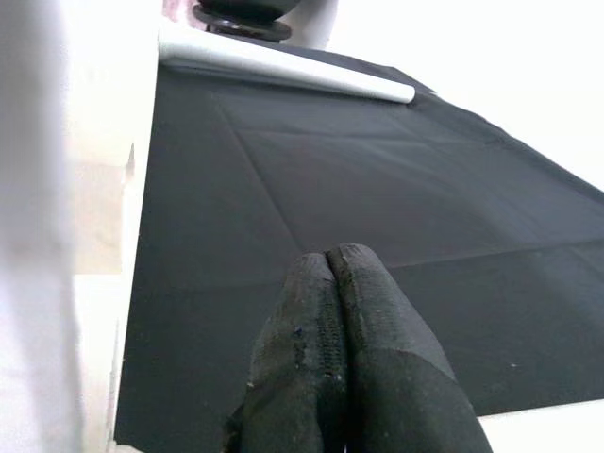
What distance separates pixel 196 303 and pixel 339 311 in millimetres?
171

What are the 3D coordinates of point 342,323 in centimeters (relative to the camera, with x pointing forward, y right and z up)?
(6.8, 0.6, -1.8)

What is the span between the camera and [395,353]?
59 millimetres

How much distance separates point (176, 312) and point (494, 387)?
0.632ft

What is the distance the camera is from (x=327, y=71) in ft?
2.101

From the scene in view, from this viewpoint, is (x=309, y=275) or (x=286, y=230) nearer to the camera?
(x=309, y=275)

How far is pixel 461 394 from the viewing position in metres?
0.059

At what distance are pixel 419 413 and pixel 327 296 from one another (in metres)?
0.026

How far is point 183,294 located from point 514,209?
0.408 m

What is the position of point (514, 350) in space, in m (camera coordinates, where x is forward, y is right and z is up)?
(0.262, 0.139, -0.087)

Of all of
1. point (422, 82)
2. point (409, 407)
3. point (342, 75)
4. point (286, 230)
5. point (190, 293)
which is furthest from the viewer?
point (422, 82)

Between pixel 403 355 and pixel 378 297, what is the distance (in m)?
0.013

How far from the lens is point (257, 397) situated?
0.061 metres

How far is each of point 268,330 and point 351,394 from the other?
0.061 ft

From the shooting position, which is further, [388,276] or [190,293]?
[190,293]

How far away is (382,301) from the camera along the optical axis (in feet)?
0.227

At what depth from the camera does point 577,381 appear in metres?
0.252

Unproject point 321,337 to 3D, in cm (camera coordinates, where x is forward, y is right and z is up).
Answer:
(6.3, 0.2, -1.9)

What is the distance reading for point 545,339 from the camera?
279 mm

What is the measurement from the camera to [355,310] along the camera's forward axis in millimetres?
68

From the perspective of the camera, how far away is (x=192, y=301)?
0.223 metres

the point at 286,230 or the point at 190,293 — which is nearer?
the point at 190,293

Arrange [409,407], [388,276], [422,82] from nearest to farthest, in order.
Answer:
[409,407]
[388,276]
[422,82]
